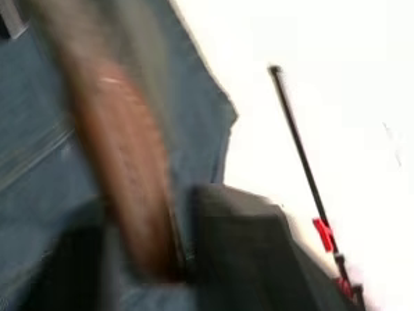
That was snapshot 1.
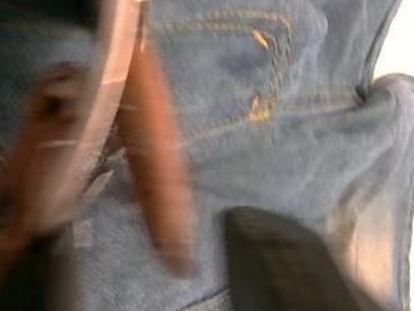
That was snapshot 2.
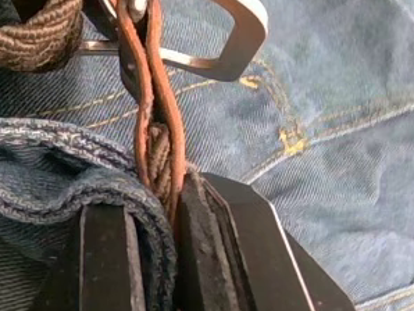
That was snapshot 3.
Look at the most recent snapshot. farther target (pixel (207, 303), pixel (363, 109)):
Pixel (363, 109).
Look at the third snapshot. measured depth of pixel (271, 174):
16.8 cm.
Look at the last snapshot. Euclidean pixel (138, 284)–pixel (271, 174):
10.7 cm.
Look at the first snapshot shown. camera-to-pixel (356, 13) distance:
68.6 cm.
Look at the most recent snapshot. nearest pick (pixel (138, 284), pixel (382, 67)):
Pixel (138, 284).
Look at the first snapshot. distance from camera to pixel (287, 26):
71.4 cm.
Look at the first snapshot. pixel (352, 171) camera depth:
69.2 cm.
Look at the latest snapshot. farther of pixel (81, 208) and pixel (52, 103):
Pixel (52, 103).
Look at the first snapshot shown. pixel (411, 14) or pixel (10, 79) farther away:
Pixel (411, 14).
